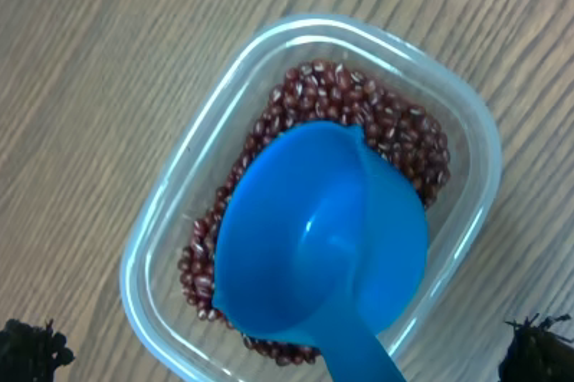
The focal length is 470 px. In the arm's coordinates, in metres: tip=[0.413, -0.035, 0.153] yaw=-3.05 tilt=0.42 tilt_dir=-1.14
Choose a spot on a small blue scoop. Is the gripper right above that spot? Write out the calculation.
Small blue scoop: at (322, 231)
Spot straight below the gripper: (315, 263)
Gap right in the image ≈ 0.003 m
Gap up in the image ≈ 0.012 m
Image right, in the arm's axes = (cos(yaw), sin(yaw)) = (cos(-3.05), sin(-3.05)) = (-0.996, -0.091)
Image up, in the arm's axes = (-sin(yaw), cos(yaw)) = (0.091, -0.996)
Move = gap right · image right + gap up · image up = 0.003 · (-0.996, -0.091) + 0.012 · (0.091, -0.996) = (-0.002, -0.012) m
Goal = tip + move = (0.413, -0.035) + (-0.002, -0.012) = (0.411, -0.047) m
Distance to move = √((-0.002)² + (-0.012)²) = 0.012 m
Lined up (within 0.02 m)? 0.012 < 0.02, so yes
